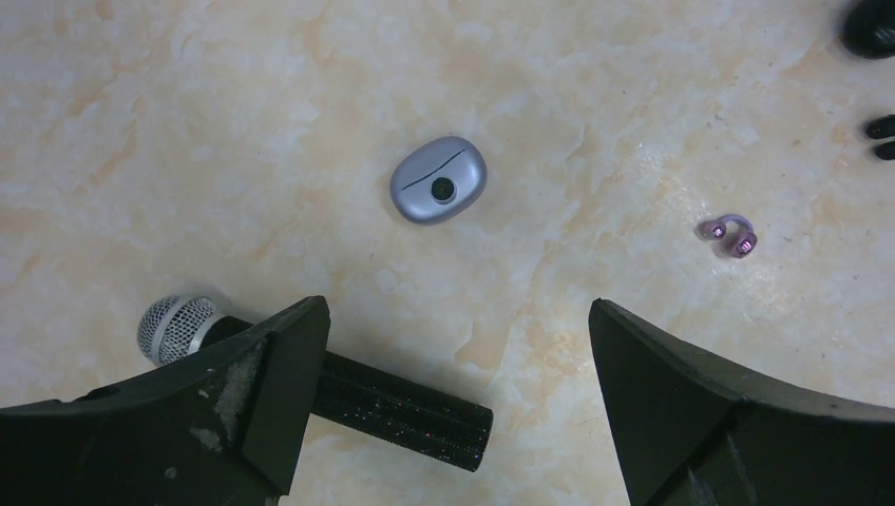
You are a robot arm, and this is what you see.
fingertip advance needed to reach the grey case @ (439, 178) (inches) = 5.3
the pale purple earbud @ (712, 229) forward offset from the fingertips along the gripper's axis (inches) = 4.4
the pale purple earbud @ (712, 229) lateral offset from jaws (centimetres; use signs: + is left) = -16.1
